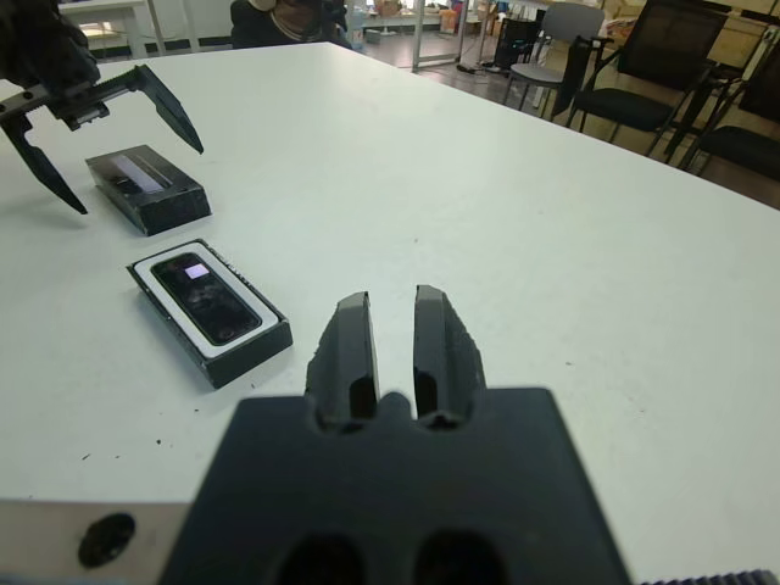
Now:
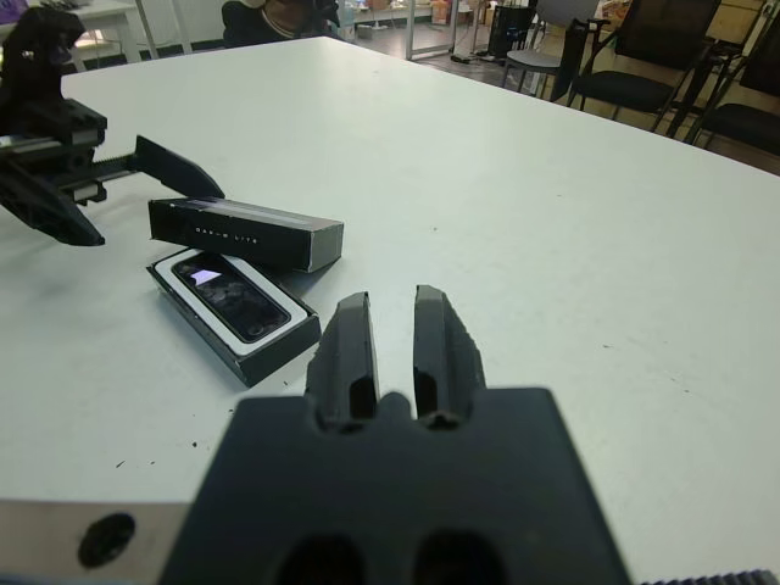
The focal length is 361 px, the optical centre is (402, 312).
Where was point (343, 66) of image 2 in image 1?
[343, 72]
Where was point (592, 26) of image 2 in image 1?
[596, 43]
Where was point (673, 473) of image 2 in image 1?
[625, 493]
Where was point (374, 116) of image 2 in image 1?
[369, 124]
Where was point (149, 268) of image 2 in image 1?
[129, 268]
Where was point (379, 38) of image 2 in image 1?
[387, 43]
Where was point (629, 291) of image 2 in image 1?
[601, 311]
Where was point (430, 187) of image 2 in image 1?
[417, 198]
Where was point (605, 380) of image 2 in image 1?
[567, 398]
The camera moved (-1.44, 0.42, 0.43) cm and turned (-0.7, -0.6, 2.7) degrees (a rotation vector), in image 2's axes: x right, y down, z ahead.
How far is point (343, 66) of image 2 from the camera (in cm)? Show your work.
Match in image 1: (343, 72)
Lens distortion: small
Corrected for the turn = (343, 72) rotated by (0.7, 0.6, -2.7) degrees = (335, 69)
Shift in x = 335 - 343 = -8 px, too small to triangulate
Estimated depth ~ 64.2 cm
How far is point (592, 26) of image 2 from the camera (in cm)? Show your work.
Match in image 1: (596, 43)
Lens distortion: small
Corrected for the turn = (596, 43) rotated by (0.7, 0.6, -2.7) degrees = (590, 25)
Shift in x = 590 - 592 = -2 px, too small to triangulate
Estimated depth ~ 165.3 cm
